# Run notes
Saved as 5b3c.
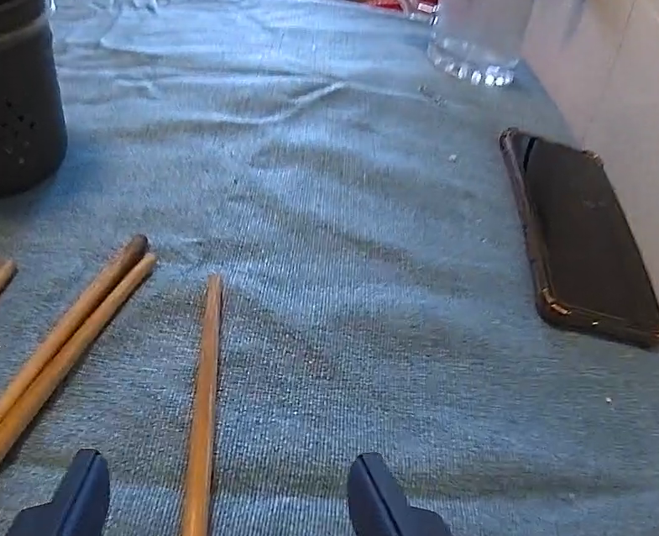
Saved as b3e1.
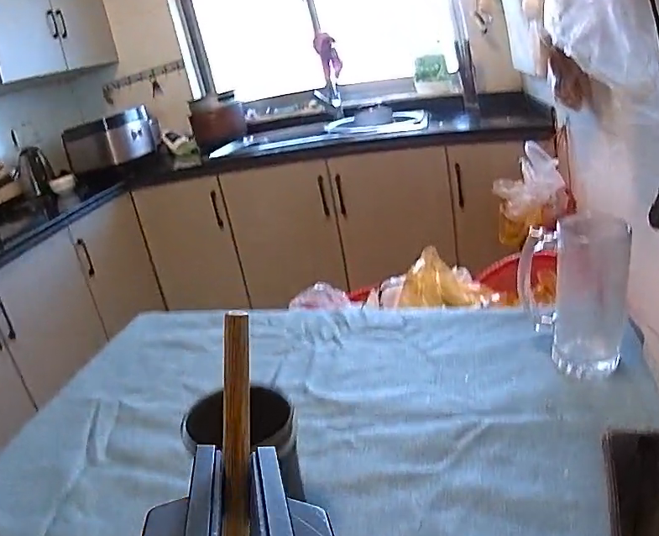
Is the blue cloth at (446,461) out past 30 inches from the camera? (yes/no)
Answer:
no
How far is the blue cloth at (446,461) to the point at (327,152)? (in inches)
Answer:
49.0
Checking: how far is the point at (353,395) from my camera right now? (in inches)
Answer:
20.2
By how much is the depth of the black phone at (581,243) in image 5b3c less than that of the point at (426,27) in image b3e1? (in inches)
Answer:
64.8
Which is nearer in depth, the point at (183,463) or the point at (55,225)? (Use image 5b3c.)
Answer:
point at (183,463)
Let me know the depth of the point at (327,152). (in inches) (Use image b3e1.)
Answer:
60.8
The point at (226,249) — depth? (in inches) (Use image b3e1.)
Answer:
69.1
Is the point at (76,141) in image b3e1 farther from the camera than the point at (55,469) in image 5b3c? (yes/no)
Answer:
yes
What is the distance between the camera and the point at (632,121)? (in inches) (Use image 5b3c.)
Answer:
17.7
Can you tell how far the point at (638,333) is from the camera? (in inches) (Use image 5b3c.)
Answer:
8.8
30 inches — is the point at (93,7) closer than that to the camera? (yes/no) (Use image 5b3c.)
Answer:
yes
